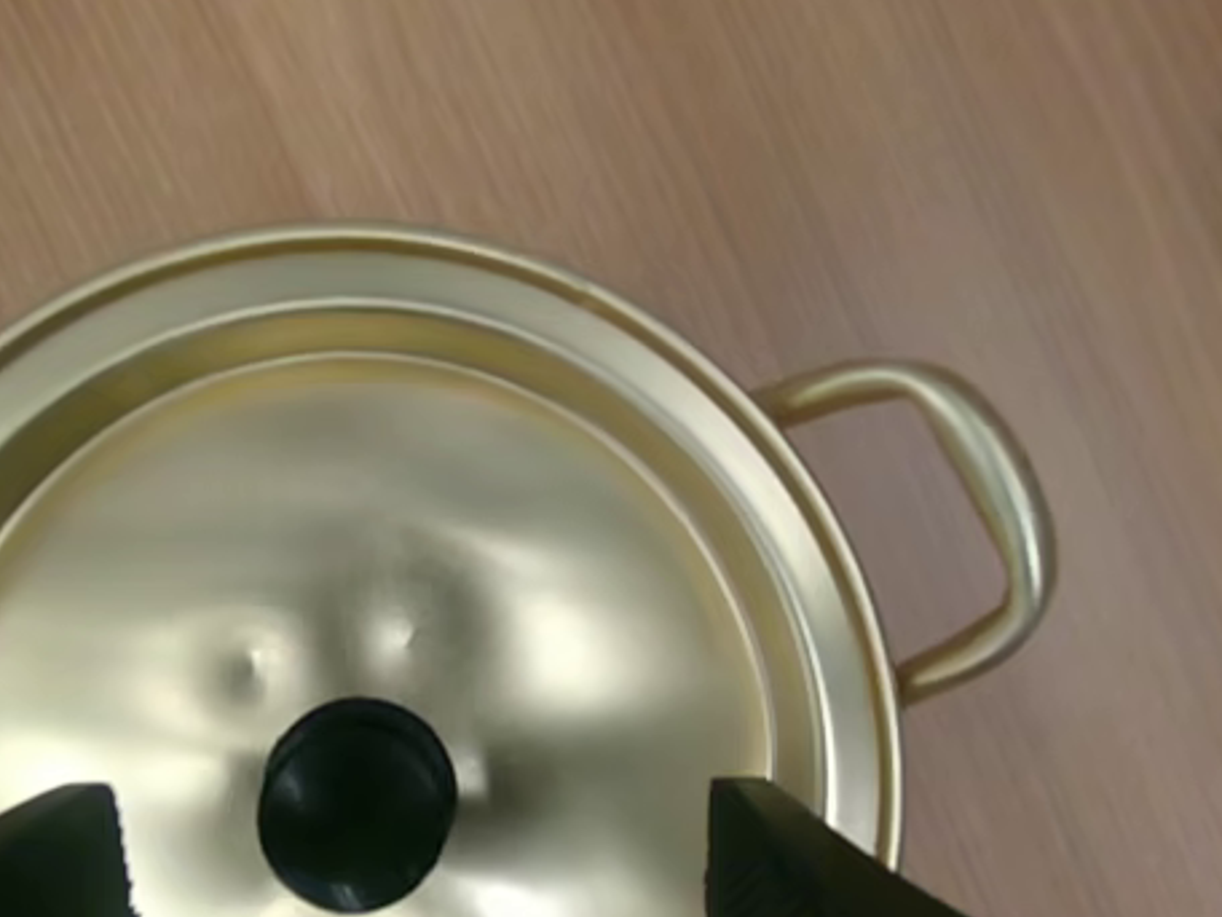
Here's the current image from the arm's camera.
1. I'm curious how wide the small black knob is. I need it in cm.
approx. 2.5 cm
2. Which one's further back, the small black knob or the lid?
the lid
